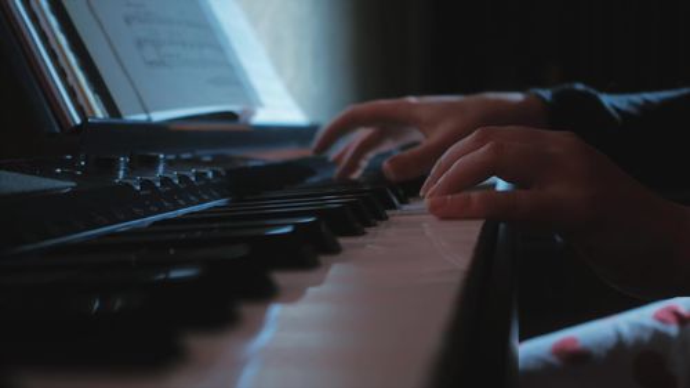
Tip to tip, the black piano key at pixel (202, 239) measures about 9 cm.
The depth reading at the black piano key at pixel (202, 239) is 38 cm.
